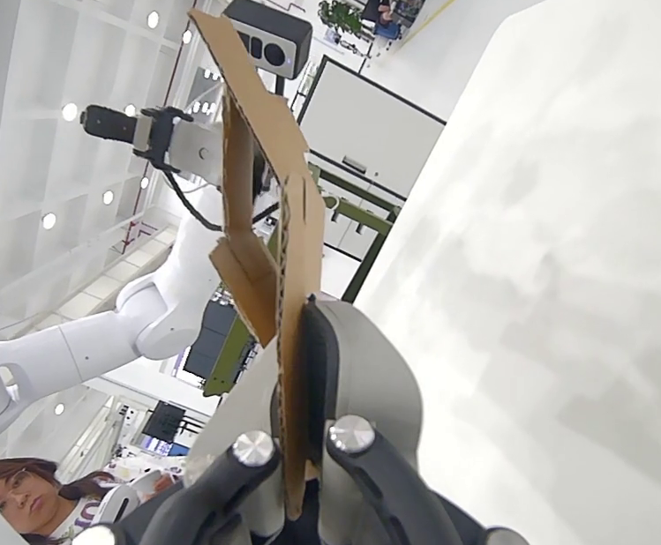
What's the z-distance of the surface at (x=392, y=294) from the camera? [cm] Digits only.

58.6

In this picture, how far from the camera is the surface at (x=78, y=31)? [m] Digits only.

4.845

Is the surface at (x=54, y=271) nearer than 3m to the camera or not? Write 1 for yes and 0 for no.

0

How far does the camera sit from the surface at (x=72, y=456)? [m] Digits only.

4.869

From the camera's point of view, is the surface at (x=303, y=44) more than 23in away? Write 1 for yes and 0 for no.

0

